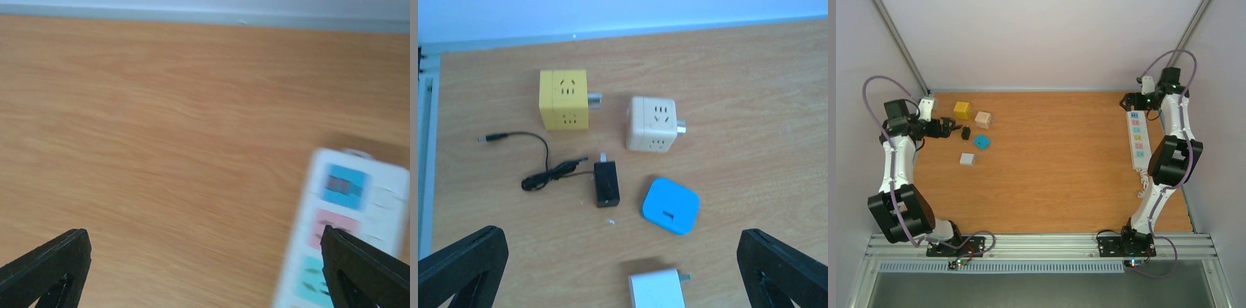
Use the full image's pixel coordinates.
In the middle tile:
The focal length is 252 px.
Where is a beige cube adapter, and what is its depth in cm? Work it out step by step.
Pixel: (652, 124)
Edges: (650, 151), (654, 97)
Size in pixels = √((654 − 650)² + (151 − 97)²) = 54 px
True size ≈ 7.1 cm
Depth = focal length × true size ÷ size in pixels = 252 × 7.1 ÷ 54 = 33.1 cm
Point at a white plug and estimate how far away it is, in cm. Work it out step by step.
Pixel: (656, 290)
Edges: (630, 288), (681, 288)
Size in pixels = 681 − 630 = 51 px
True size ≈ 5.3 cm
Depth = focal length × true size ÷ size in pixels = 252 × 5.3 ÷ 51 = 26.2 cm
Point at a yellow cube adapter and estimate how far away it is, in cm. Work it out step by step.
Pixel: (564, 99)
Edges: (539, 99), (600, 99)
Size in pixels = 600 − 539 = 61 px
True size ≈ 8.0 cm
Depth = focal length × true size ÷ size in pixels = 252 × 8.0 ÷ 61 = 33.0 cm
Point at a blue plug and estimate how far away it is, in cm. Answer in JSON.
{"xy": [670, 205], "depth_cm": 30.6}
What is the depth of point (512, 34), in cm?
41.5
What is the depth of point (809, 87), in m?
0.440
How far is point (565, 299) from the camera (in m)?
0.267
